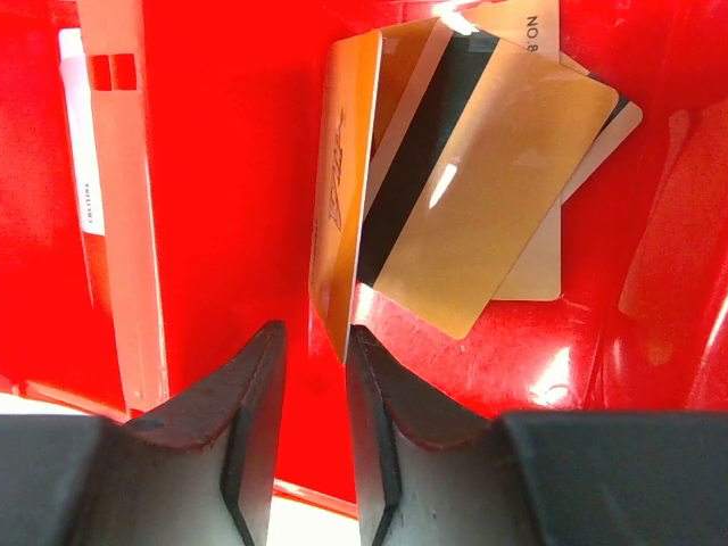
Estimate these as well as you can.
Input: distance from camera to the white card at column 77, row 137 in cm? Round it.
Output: 20 cm, roughly.
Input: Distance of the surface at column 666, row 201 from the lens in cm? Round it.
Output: 13 cm or so.
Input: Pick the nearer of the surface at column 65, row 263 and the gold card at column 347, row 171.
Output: The gold card at column 347, row 171 is in front.
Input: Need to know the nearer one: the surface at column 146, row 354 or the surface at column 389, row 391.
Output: Closer: the surface at column 389, row 391
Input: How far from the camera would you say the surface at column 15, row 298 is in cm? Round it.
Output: It's roughly 20 cm from the lens.
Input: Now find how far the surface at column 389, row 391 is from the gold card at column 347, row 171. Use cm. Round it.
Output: They're about 6 cm apart.
